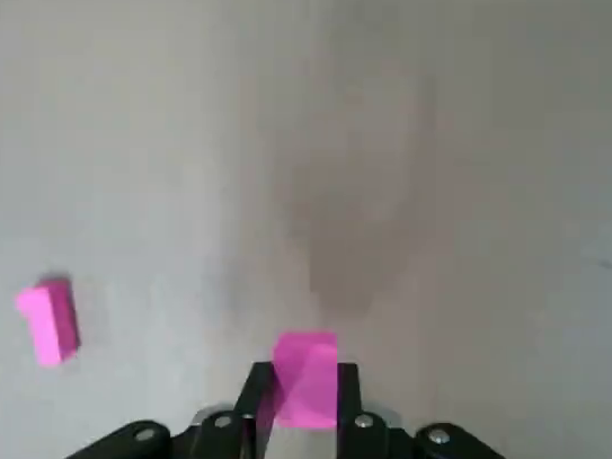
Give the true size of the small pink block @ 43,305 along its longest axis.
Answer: 3.8 cm
